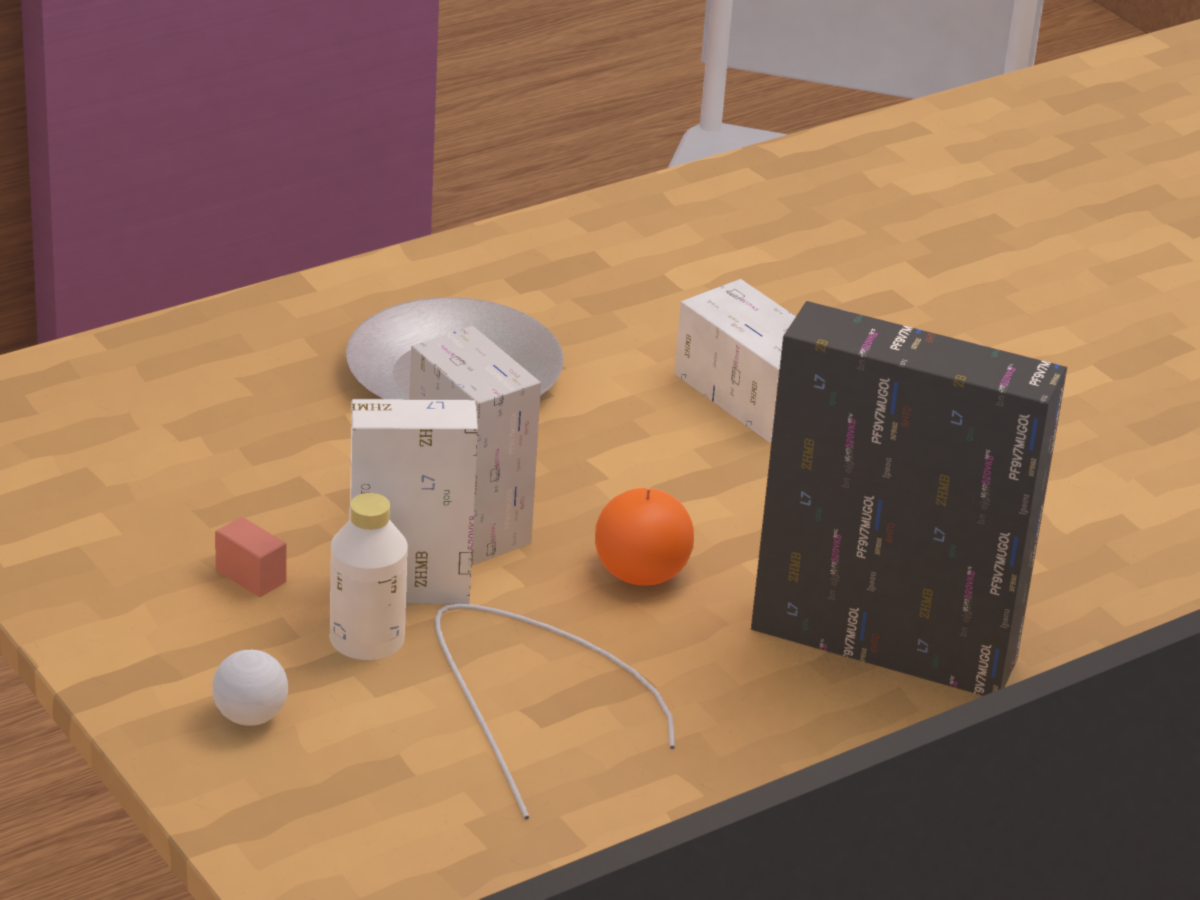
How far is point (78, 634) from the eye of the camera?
245.9 cm

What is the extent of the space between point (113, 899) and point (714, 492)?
1.158 m

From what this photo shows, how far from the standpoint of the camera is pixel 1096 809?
220.9 centimetres

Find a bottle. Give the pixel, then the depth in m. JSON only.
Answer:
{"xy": [368, 582], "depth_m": 2.411}

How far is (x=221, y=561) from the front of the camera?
99.41 inches

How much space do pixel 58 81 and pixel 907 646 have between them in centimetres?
197.5

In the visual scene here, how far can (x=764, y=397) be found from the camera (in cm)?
271.8

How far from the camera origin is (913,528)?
94.65 inches

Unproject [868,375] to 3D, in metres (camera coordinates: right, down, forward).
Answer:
(0.199, -0.055, 2.347)

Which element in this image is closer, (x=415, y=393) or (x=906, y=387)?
(x=906, y=387)

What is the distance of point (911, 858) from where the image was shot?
2.109 m

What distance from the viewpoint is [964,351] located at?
235.3cm

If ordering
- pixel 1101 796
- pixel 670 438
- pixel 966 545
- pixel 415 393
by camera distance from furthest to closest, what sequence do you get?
pixel 670 438 > pixel 415 393 > pixel 966 545 > pixel 1101 796

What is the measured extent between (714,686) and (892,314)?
1.932ft

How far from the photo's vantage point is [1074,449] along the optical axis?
2.755 meters

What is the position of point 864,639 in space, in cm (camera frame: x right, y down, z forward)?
(20.7, 14.8, 247.7)

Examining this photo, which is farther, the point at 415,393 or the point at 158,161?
the point at 158,161

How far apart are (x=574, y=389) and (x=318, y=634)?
1.367 ft
